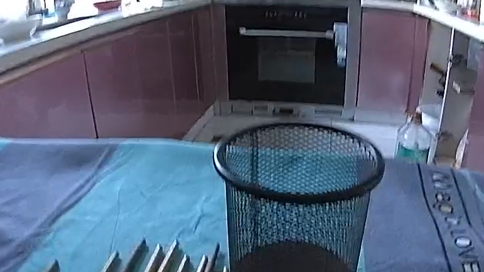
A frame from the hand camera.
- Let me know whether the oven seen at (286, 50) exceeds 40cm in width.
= Yes.
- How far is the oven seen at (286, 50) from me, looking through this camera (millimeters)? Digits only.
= 2257
